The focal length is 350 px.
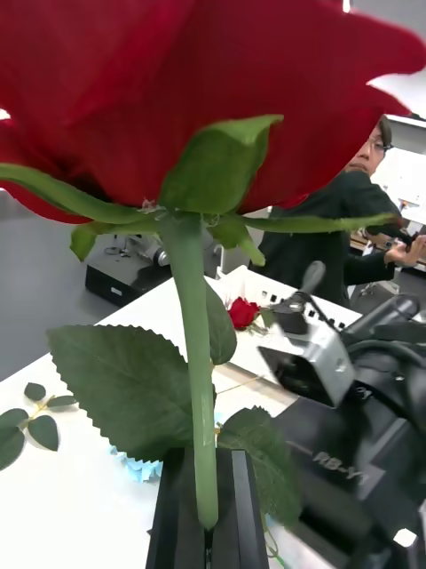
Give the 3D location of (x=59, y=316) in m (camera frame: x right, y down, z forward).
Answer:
(-0.905, 0.191, 2.067)

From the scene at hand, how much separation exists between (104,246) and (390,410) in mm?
3031

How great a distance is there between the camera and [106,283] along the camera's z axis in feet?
7.585

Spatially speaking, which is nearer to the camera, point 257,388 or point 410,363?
point 410,363

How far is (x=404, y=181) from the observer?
2.906 metres

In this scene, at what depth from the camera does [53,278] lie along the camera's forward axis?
245.9 cm

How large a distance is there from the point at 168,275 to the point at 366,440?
235.7 cm

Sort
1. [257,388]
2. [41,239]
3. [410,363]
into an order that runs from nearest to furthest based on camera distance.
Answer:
[410,363] → [257,388] → [41,239]

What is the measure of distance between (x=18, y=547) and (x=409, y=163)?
11.112 feet

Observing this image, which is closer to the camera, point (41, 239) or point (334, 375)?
point (334, 375)

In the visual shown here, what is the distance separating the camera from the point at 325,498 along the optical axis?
17.4 centimetres

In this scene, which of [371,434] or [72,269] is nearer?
[371,434]

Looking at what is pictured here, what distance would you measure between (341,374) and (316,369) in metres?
0.019

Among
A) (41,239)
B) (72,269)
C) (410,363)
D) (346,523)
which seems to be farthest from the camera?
(41,239)

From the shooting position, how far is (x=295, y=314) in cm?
18.0

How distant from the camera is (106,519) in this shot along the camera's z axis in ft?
1.252

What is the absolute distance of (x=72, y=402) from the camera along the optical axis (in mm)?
505

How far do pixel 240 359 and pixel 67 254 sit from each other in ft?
8.355

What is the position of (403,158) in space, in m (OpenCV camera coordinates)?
(1.616, -1.061, 2.900)

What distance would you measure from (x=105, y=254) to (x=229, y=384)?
2.265m

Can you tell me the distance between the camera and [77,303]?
224.3 cm

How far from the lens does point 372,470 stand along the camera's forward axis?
17.7 cm

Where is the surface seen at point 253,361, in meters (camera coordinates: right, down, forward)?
(0.080, 0.145, 0.661)
